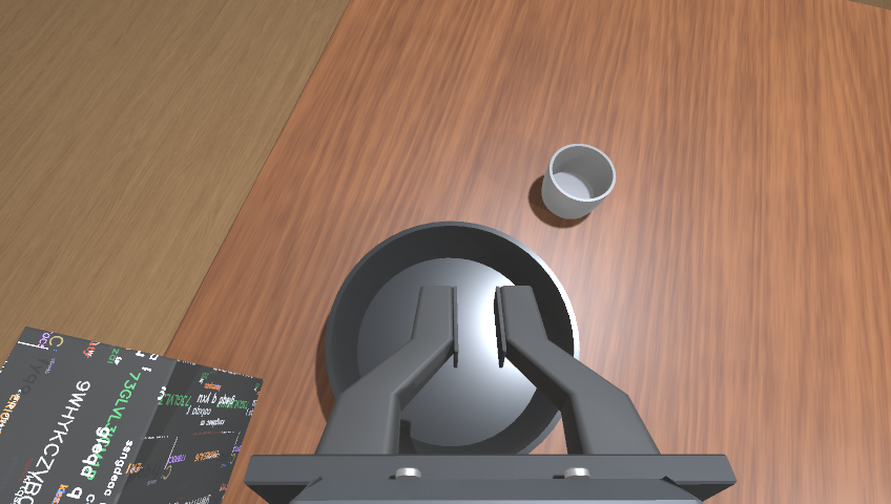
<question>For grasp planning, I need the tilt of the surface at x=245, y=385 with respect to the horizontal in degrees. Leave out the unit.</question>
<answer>90</answer>
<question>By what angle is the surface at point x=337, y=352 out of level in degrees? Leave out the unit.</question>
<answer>76</answer>
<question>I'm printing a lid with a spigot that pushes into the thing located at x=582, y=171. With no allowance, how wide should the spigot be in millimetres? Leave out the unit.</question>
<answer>39</answer>
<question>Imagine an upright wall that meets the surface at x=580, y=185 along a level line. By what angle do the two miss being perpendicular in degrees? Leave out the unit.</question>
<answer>0</answer>
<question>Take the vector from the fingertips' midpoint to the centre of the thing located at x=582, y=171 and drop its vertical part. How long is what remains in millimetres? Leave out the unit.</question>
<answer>137</answer>
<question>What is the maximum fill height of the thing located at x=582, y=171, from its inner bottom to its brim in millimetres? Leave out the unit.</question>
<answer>28</answer>
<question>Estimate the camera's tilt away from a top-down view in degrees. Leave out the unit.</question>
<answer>21</answer>
